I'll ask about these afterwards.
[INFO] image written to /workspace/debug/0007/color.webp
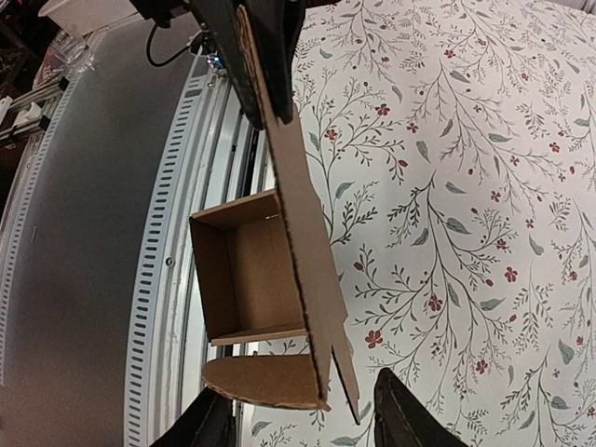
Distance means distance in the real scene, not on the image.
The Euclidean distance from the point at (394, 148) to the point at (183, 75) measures 36.4cm.
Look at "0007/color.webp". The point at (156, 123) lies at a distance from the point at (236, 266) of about 30.8cm.
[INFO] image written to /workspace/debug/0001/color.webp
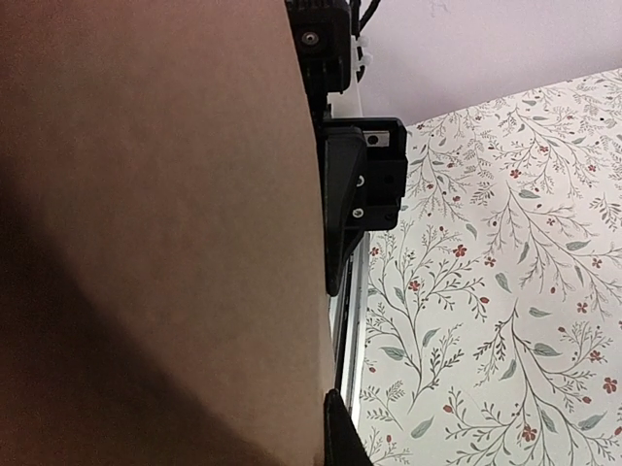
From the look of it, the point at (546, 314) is 29.4cm from the camera.
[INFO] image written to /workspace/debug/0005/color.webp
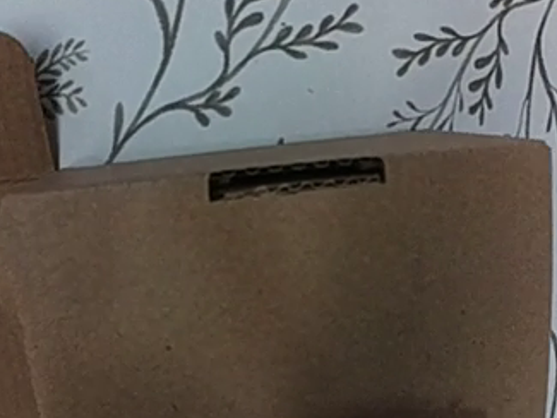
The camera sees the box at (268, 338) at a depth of 10.1cm.
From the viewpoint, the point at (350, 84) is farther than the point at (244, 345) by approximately 5.9cm.
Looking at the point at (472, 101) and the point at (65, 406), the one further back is the point at (472, 101).
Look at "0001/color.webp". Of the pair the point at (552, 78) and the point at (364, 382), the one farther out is the point at (552, 78).
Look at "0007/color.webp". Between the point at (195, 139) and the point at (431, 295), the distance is 36.3cm.
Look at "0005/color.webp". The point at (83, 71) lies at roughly 14.5cm from the camera.
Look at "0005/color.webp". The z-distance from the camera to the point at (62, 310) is 9.4cm.
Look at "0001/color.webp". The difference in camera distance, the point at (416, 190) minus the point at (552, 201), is 15.2cm.
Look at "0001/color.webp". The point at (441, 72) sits 60.0cm from the camera.
